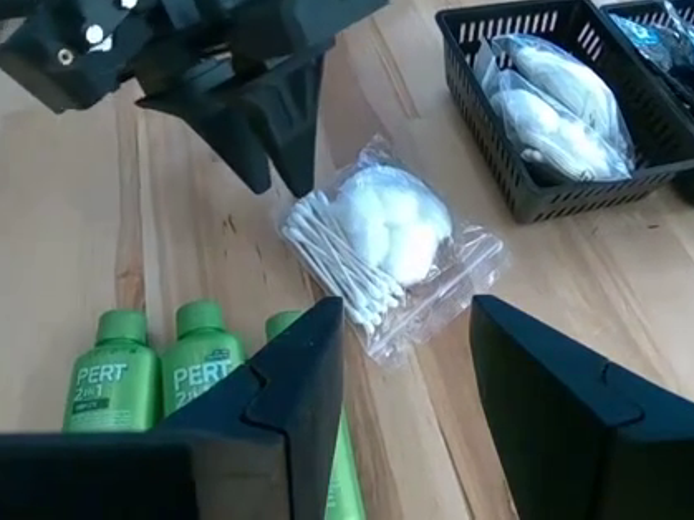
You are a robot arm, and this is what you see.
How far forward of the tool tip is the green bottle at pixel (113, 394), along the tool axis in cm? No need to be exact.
10 cm
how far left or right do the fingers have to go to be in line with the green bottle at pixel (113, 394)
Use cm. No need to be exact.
Left by 12 cm
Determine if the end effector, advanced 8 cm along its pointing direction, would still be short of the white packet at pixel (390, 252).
Yes
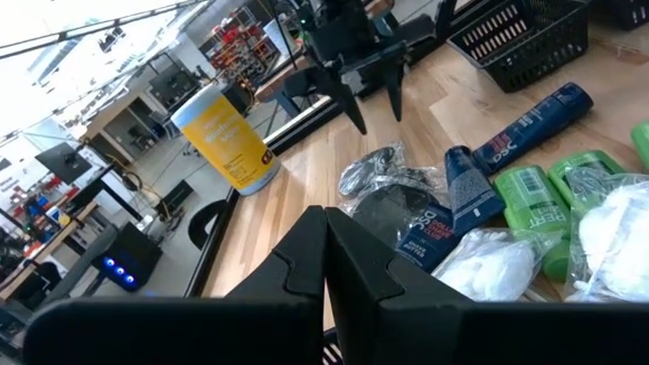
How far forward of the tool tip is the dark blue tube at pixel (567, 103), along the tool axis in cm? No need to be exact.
22 cm
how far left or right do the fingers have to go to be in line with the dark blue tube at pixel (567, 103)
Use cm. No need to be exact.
Right by 23 cm
